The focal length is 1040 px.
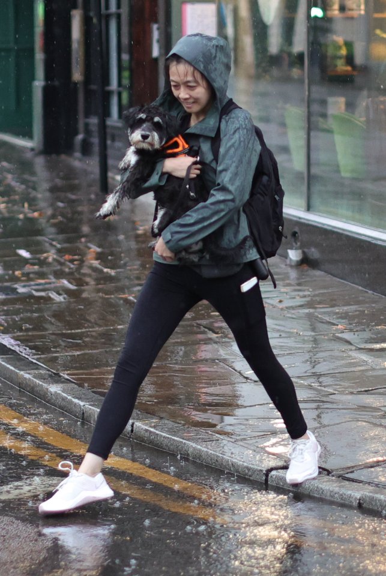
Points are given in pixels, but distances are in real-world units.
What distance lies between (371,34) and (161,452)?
528cm

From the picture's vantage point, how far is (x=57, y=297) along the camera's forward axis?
8594 mm

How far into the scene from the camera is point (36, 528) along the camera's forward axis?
422 cm

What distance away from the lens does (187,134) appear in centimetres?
435

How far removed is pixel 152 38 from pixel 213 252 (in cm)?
1160

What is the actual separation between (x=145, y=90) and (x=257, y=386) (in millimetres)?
10297

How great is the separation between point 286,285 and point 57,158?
11019mm

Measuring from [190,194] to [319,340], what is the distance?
3127mm

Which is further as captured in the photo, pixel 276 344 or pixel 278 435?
pixel 276 344

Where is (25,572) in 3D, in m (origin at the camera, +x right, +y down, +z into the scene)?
(-0.61, 1.04, 3.82)

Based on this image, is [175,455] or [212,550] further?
[175,455]

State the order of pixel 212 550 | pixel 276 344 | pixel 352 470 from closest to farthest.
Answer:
pixel 212 550 < pixel 352 470 < pixel 276 344

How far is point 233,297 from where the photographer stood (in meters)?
4.43

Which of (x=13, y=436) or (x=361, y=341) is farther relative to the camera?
(x=361, y=341)

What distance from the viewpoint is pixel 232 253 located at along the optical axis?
430cm

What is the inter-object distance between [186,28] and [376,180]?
4.70 m

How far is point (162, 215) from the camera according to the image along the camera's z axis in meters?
4.35

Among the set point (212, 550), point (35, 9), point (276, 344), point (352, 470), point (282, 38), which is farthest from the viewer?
point (35, 9)

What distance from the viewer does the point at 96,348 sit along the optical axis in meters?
7.09

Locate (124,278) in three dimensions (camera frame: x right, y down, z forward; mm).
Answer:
(-609, -83, 9297)

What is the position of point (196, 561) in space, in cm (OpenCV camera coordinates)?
(1, 102, 390)

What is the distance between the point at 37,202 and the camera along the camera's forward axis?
1388 cm

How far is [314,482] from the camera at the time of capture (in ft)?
15.1
